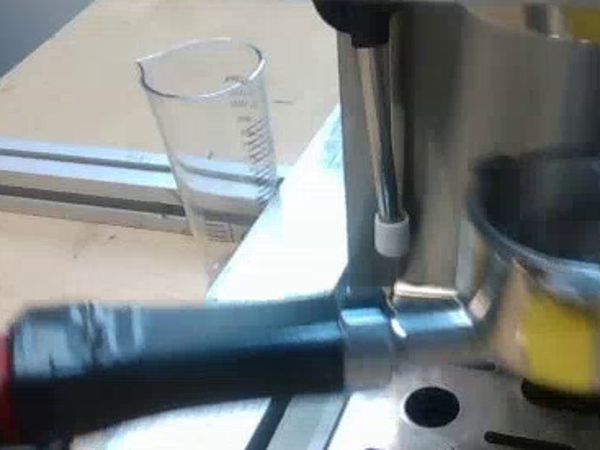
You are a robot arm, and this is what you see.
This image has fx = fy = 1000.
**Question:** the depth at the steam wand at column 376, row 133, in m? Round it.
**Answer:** 0.34 m.

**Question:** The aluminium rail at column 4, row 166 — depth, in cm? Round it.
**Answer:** 56 cm.

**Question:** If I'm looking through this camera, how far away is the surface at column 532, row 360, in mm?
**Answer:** 234 mm.

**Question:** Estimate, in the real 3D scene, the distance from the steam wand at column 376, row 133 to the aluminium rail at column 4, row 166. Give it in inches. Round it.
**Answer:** 11 in.

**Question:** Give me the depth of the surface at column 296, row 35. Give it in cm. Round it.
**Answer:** 70 cm.

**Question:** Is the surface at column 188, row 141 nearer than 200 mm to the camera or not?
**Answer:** No.

